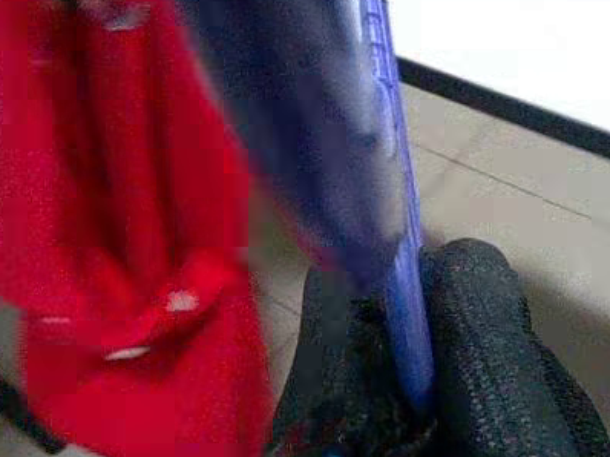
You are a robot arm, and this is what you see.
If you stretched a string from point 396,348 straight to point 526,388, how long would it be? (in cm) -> about 1.4 cm
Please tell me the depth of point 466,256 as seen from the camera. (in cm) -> about 8.0 cm
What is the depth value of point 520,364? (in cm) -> about 6.3 cm
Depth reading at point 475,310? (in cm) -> about 6.9 cm
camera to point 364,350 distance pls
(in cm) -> about 6.6 cm
